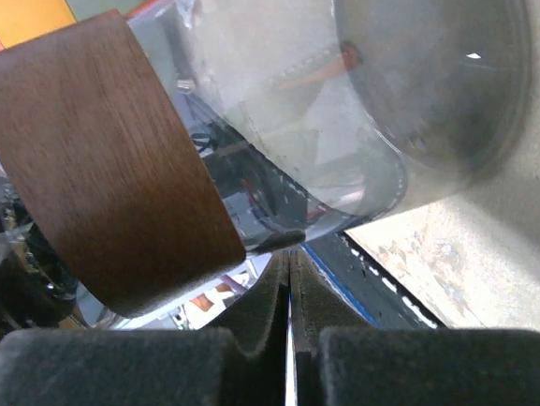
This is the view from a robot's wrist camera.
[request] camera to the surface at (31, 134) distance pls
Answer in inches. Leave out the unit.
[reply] 3.4
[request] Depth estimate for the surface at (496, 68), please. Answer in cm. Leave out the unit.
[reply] 9.2
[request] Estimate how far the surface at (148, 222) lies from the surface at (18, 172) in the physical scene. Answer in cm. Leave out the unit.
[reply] 2.8
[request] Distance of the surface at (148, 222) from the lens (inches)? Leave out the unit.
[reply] 3.6
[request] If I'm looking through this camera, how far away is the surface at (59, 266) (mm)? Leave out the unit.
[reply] 95
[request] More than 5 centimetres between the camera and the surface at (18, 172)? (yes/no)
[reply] Yes.
